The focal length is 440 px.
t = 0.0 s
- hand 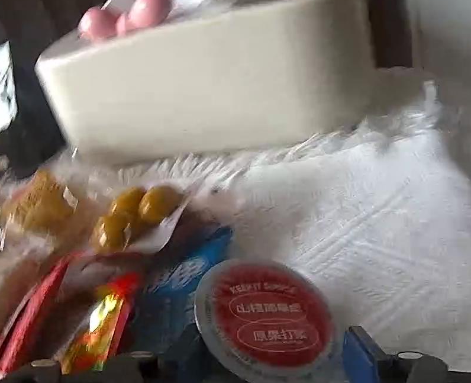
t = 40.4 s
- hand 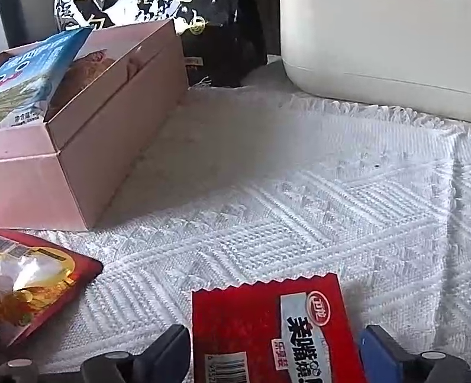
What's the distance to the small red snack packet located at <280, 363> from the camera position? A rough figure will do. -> 133 millimetres
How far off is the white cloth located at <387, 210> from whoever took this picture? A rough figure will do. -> 220 millimetres
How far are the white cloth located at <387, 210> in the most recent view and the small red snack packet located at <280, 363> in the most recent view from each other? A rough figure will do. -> 117 millimetres
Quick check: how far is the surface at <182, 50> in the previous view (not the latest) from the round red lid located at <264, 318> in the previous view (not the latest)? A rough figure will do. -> 179 millimetres
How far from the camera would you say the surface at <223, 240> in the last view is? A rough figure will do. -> 216 millimetres
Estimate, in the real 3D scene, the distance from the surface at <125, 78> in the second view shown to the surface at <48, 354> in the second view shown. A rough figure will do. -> 178 millimetres
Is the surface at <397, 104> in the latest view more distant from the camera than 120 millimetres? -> yes
